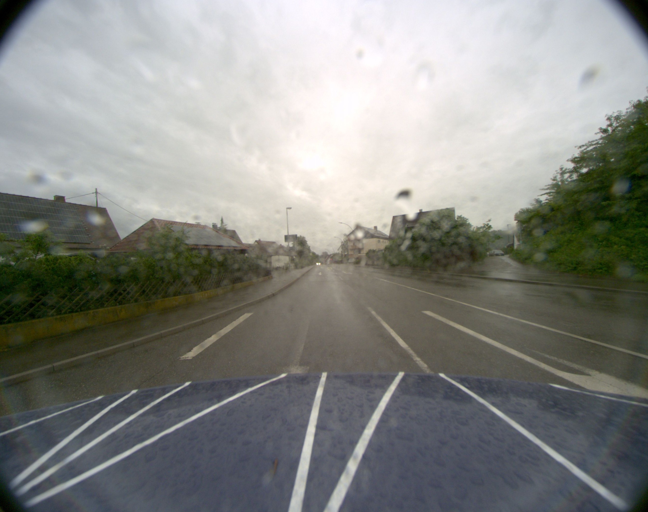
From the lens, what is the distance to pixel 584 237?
41.8 ft

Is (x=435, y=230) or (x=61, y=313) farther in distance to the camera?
(x=435, y=230)

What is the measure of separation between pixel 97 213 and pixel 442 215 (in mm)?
35563

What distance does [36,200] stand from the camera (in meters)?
21.1

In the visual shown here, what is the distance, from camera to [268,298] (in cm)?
925

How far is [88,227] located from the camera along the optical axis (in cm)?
2292

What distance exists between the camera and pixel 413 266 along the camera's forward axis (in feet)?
79.8

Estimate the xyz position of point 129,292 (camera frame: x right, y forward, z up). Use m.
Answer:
(-5.40, 6.27, -0.94)

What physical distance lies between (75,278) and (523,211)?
34675mm

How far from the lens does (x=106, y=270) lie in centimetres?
590

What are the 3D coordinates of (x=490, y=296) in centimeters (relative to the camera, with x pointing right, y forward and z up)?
(618, 852, -142)

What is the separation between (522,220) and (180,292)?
28510 mm

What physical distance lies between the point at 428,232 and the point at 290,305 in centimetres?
1762

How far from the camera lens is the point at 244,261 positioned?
12724 mm

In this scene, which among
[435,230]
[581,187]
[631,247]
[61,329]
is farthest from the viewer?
[435,230]

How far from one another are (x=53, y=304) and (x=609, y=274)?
19295mm

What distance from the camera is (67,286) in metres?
5.49

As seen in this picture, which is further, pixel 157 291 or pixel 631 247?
pixel 631 247

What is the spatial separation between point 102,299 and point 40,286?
1.27 m

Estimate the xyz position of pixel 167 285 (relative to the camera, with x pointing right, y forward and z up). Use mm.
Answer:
(-5109, 7377, -886)

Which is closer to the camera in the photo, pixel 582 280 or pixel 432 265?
pixel 582 280

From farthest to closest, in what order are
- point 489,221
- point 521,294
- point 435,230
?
point 489,221 → point 435,230 → point 521,294

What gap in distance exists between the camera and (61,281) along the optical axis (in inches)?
206
